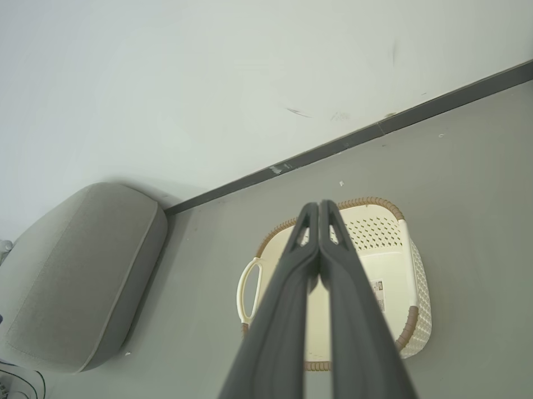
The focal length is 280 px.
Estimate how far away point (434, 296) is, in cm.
43.7
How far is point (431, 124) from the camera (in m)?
0.609
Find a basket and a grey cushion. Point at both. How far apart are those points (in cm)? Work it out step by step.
Basket: at (373, 219), depth: about 45.0 cm
Grey cushion: at (64, 289), depth: about 77.2 cm
Gap in the image plane: about 83.7 cm
Depth gap = 77.2 - 45.0 = 32.2 cm
Straight-line distance = sqrt(gap in the image plane^2 + depth gap^2) = sqrt(83.7^2 + 32.2^2) = 89.7 cm
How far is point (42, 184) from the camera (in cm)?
106.8
